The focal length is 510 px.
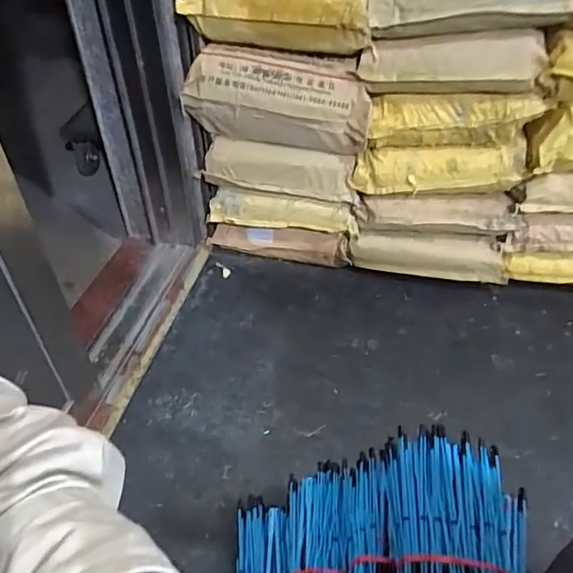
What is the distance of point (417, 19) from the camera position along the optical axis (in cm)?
104.5

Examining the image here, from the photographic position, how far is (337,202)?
1.36m

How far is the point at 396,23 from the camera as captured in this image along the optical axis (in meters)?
1.07

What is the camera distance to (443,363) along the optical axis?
3.938 feet

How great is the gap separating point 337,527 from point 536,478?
494 mm

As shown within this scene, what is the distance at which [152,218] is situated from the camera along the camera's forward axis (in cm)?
155.4

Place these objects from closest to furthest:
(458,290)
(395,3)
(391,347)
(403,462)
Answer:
(403,462) < (395,3) < (391,347) < (458,290)

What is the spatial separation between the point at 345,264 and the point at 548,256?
1.700ft

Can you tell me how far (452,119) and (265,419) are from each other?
0.82 metres

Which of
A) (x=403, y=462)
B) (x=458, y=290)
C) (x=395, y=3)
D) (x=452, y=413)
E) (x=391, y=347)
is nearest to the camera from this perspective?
(x=403, y=462)

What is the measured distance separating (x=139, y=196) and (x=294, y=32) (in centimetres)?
66.7

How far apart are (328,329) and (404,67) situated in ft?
2.08

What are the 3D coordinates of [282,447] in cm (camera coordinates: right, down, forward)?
(-0.9, 33.7, 106.9)

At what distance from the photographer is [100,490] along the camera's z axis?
0.794ft

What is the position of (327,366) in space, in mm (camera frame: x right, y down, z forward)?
(98, 192, 1224)

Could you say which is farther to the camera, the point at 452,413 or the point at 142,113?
the point at 142,113

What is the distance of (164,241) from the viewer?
1579 millimetres

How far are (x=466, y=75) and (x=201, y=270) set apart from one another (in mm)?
839

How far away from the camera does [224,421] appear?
1123 millimetres

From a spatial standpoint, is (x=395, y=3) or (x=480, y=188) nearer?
(x=395, y=3)

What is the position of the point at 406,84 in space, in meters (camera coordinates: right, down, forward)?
(0.271, -0.457, 1.163)

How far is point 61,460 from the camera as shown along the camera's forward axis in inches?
8.96

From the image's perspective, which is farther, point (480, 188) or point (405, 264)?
point (405, 264)
